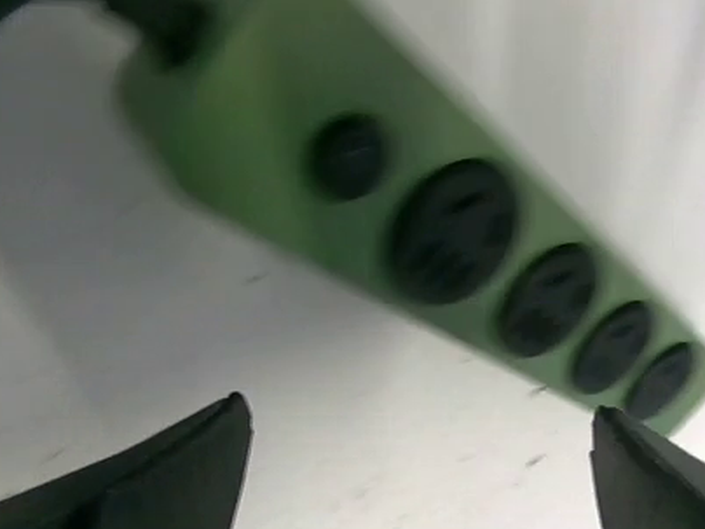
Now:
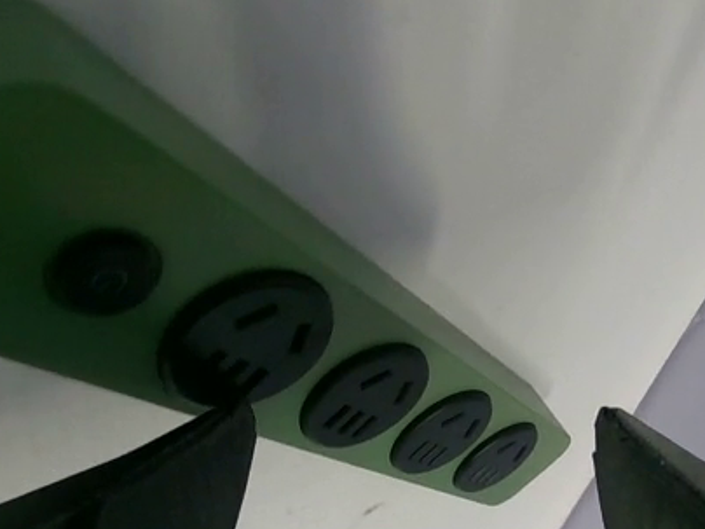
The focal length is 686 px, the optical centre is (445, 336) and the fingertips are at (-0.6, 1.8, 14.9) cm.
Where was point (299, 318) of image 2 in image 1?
[495, 208]
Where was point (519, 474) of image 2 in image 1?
[684, 400]
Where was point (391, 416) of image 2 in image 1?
[570, 324]
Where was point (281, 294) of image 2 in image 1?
[482, 182]
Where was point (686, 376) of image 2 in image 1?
out of view
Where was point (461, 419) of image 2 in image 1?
[631, 333]
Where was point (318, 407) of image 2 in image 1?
[515, 306]
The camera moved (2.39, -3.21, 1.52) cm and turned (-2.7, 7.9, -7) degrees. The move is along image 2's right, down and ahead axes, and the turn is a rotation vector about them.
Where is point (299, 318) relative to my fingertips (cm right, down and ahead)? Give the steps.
Match in image 1: (495, 208)
Lens distortion: small
Without the rotation = (495, 208) rotated by (2.7, -7.9, 7) degrees = (418, 176)
Disparity in y = 176 - 318 = -142 px
Pixels from centre = 176 - 336 = -160 px
Depth = (focal length × move down - pixels from centre × move ahead) / disparity = (686 × (-3.21) - (-160) × 1.52) / (-142) = (-2202.06 - (-243.2)) / (-142) = -1958.86 / (-142) = 13.8 cm
Right of the camera = (x - centre x) × depth / focal length = (299 - 445) × 13.8 / 686 = -2.9 cm
Down from the camera = (y - centre y) × depth / focal length = (318 - 336) × 13.8 / 686 = -0.4 cm
Offset = (right, down, depth) - fingertips = (-2.9, -0.4, 13.8) - (-0.6, 1.8, 14.9) = (-2.3, -2.2, -1.1) cm
Would the fingertips close on that exact spot? no
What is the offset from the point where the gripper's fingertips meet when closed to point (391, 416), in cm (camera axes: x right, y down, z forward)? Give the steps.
Match in image 1: (570, 324)
Lens distortion: small
Without the rotation = (570, 324) rotated by (2.7, -7.9, 7) degrees = (477, 301)
Disparity in y = 301 - 416 = -115 px
Pixels from centre = 301 - 336 = -35 px
Depth = (focal length × move down - pixels from centre × move ahead) / disparity = (686 × (-3.21) - (-35) × 1.52) / (-115) = (-2202.06 - (-53.2)) / (-115) = -2148.86 / (-115) = 18.7 cm
Right of the camera = (x - centre x) × depth / focal length = (391 - 445) × 18.7 / 686 = -1.5 cm
Down from the camera = (y - centre y) × depth / focal length = (416 - 336) × 18.7 / 686 = 2.2 cm
Offset = (right, down, depth) - fingertips = (-1.5, 2.2, 18.7) - (-0.6, 1.8, 14.9) = (-0.9, 0.4, 3.8) cm
Would the fingertips close on that exact spot? no
